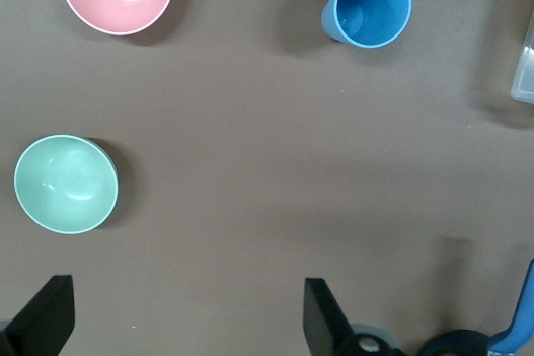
**Camera distance of the blue cup at pixel x=368, y=12? A rough figure will do. Use a full sentence.**
The camera sees the blue cup at pixel x=368, y=12 at a depth of 20 inches.

**What does the green bowl at pixel x=66, y=183 measure across? A rough figure will do. Use a full sentence.**
Width-wise, the green bowl at pixel x=66, y=183 comes in at 5 inches.

**Estimate how far the green bowl at pixel x=66, y=183 lies from the blue cup at pixel x=368, y=12 in the physical scene. A rough figure will do. Use a full sentence.**
The distance separating the blue cup at pixel x=368, y=12 and the green bowl at pixel x=66, y=183 is roughly 18 inches.

